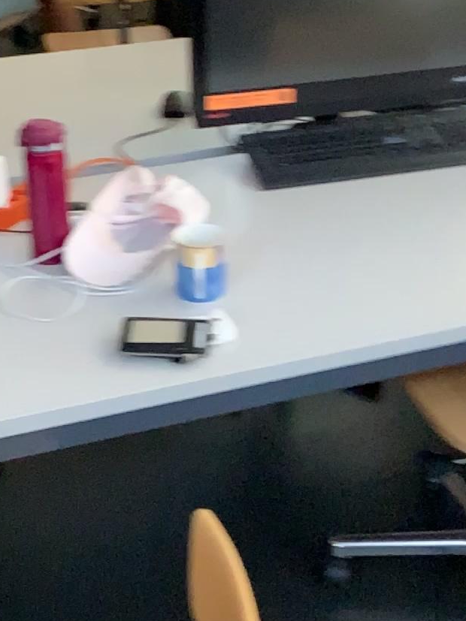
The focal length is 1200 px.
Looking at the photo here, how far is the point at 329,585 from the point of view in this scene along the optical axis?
7.42 feet

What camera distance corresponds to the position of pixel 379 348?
5.28 ft

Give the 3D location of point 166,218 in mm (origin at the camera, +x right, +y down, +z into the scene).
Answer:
(-103, -140, 1831)

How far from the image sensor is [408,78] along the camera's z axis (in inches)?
86.8

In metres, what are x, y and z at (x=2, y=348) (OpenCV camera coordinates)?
(-0.30, 0.05, 1.58)

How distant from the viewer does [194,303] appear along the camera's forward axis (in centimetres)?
162

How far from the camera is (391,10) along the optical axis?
204cm

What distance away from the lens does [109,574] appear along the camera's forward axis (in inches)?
89.4

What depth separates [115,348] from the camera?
1.58m

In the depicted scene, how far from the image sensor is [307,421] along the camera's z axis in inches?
104

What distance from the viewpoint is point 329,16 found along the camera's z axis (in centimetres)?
202

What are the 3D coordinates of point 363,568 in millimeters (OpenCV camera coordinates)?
(245, 485, 2296)
